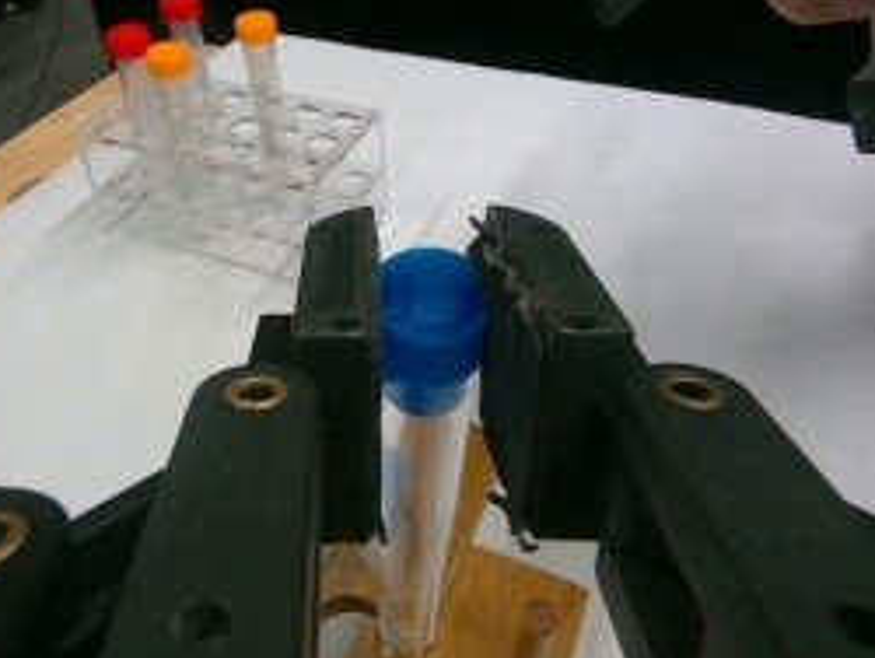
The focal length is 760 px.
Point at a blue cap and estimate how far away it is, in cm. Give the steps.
Position in the image: (432, 288)
Edge pixels: (434, 250), (434, 414)
Size in the image = 414 - 250 = 164 px
True size ≈ 2.1 cm
Depth = focal length · true size / size in the image = 760 · 2.1 / 164 = 9.7 cm
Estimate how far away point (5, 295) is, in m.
0.425
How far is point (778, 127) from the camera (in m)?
0.506
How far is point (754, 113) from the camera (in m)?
0.520
